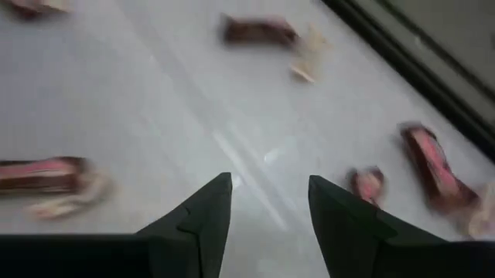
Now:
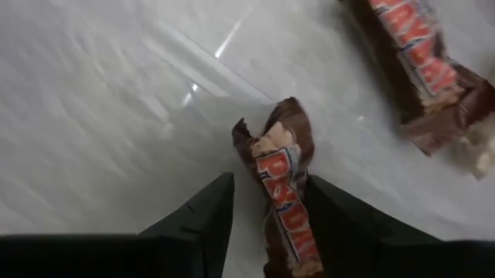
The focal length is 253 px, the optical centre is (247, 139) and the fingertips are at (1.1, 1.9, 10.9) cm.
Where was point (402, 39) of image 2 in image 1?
[429, 157]
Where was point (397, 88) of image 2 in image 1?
[425, 179]
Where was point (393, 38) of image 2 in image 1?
[425, 157]
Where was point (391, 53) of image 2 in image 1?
[424, 163]
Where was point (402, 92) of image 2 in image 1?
[428, 180]
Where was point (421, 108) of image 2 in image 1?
[438, 192]
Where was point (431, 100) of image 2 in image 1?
[442, 189]
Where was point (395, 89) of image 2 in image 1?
[424, 179]
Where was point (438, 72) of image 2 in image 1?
[446, 177]
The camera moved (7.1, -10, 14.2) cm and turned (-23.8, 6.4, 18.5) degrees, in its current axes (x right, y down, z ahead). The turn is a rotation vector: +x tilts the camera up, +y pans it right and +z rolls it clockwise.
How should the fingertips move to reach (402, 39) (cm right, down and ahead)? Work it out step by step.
Same point in image 1: (429, 157)
Lens distortion: small
Corrected for the turn = (429, 157) rotated by (23.8, -6.4, -18.5) degrees = (385, -6)
Parallax in y = -6 − 39 = -45 px
Pixels from centre = -6 − 139 = -145 px
Depth = (focal length × move down − pixels from centre × move ahead) ÷ parallax = (253 × (-10) − (-145) × 14.2) ÷ (-45) = (-2530 − (-2059)) ÷ (-45) = -471 ÷ (-45) = 10.5 cm
Right of the camera ≈ 6.6 cm
Down from the camera ≈ -4.2 cm
From the fingertips = (right, down, depth) − fingertips = (6.6, -4.2, 10.5) − (1.1, 1.9, 10.9) = (5.5, -6.1, -0.4) cm
Would the fingertips close on that exact spot? no
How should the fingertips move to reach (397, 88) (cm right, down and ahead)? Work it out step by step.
Same point in image 1: (425, 179)
Lens distortion: small
Corrected for the turn = (425, 179) rotated by (23.8, -6.4, -18.5) degrees = (382, 20)
Parallax in y = 20 − 88 = -68 px
Pixels from centre = 20 − 139 = -119 px
Depth = (focal length × move down − pixels from centre × move ahead) ÷ parallax = (253 × (-10) − (-119) × 14.2) ÷ (-68) = (-2530 − (-1689.8)) ÷ (-68) = -840.2 ÷ (-68) = 12.4 cm
Right of the camera = (x − centre x) × depth ÷ focal length = (397 − 247) × 12.4 ÷ 253 = 7.4 cm
Down from the camera = (y − centre y) × depth ÷ focal length = (88 − 139) × 12.4 ÷ 253 = -2.5 cm
From the fingertips = (right, down, depth) − fingertips = (7.4, -2.5, 12.4) − (1.1, 1.9, 10.9) = (6.3, -4.4, 1.5) cm
Would the fingertips close on that exact spot? no
